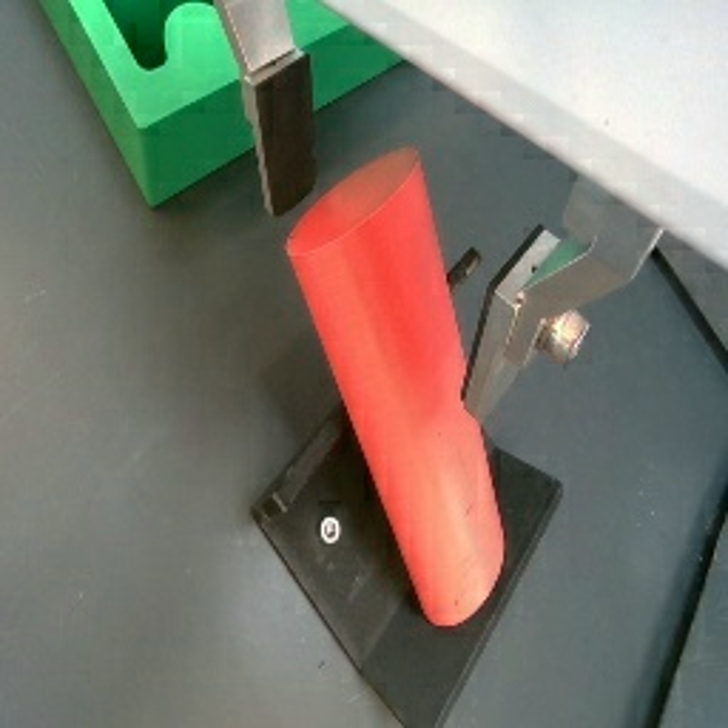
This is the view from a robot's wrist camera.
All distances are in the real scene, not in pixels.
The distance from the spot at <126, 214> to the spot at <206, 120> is 5.7 centimetres.
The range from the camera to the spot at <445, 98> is 31.6 centimetres.
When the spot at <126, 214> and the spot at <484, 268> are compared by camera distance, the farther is the spot at <484, 268>.
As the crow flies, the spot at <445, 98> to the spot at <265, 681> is 29.6 centimetres.
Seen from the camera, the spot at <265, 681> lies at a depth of 20.1 centimetres.
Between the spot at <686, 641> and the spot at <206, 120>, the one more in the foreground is the spot at <206, 120>.
